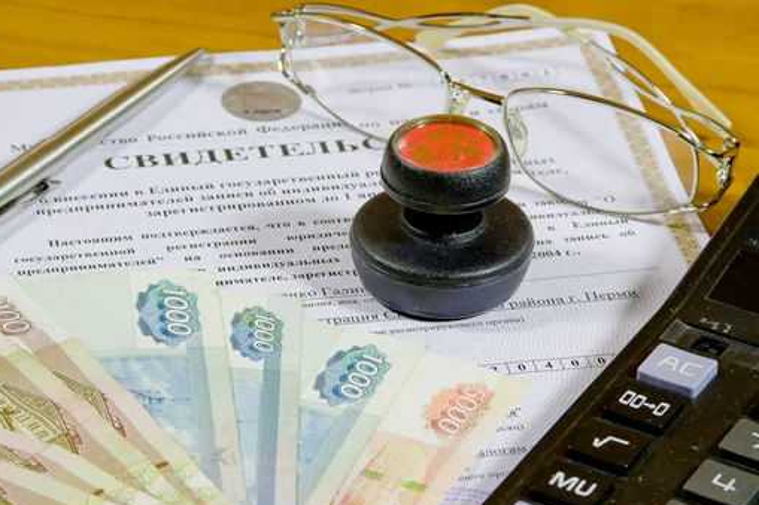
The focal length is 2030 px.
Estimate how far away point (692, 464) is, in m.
0.43
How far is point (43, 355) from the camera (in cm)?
48.1
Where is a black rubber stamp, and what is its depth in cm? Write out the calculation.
Location: (442, 222)
Opposite edges: (434, 318), (451, 115)
Apparent size = √((451 - 434)² + (318 - 115)²) = 204 px
Real size ≈ 4.9 cm
Distance = focal length · real size / apparent size = 2030 · 4.9 / 204 = 48.8 cm
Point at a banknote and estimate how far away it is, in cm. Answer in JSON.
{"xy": [108, 399], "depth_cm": 46.9}
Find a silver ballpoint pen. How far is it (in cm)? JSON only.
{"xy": [45, 161], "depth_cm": 54.2}
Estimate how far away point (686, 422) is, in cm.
44.2
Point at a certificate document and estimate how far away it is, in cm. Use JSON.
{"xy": [300, 210], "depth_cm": 54.1}
